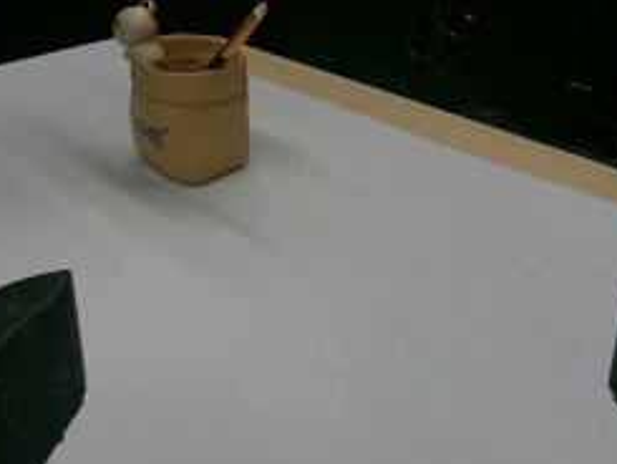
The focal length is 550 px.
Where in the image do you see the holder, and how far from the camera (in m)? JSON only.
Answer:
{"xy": [190, 112], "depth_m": 0.334}

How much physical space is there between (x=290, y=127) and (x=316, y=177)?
8.3 centimetres

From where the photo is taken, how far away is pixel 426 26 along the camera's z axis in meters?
1.87

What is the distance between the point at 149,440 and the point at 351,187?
0.21 metres

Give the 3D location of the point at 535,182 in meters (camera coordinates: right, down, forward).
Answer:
(0.155, -0.033, 0.379)

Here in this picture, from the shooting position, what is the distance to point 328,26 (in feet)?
5.03

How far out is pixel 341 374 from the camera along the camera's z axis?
23.9cm

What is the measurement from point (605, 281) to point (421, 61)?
1.70 meters

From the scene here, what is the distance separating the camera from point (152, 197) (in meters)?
0.35

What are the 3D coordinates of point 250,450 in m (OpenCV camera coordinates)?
(-0.022, 0.084, 0.208)

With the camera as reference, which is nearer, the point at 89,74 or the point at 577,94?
the point at 89,74

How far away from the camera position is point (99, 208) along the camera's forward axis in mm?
342

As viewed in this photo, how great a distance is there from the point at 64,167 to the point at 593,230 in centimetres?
34.9

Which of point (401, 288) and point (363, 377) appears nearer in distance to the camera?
point (363, 377)

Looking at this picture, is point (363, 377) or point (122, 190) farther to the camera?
point (122, 190)

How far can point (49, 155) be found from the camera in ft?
1.29

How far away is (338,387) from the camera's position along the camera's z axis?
0.23m

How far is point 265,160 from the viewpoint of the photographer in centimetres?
39.8
